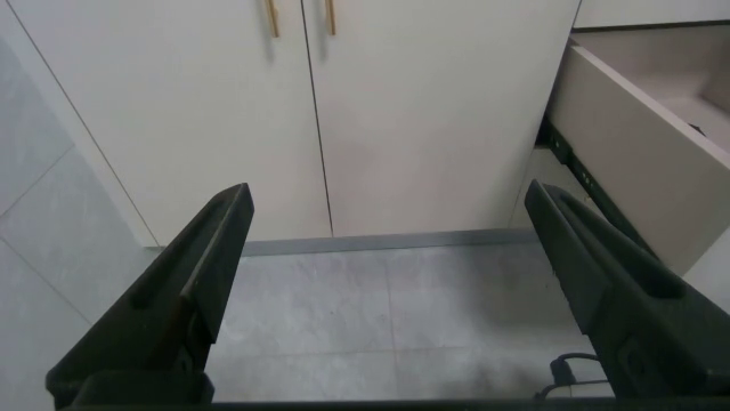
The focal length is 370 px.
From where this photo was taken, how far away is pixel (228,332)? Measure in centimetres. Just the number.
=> 83.6
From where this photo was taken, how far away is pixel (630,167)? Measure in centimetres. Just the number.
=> 50.2
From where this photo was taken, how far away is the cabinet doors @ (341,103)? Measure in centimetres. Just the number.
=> 64.5
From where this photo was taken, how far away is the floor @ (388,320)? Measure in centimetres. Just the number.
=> 85.3
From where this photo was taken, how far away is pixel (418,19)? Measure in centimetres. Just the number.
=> 55.6
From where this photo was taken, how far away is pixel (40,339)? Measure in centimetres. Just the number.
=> 56.9
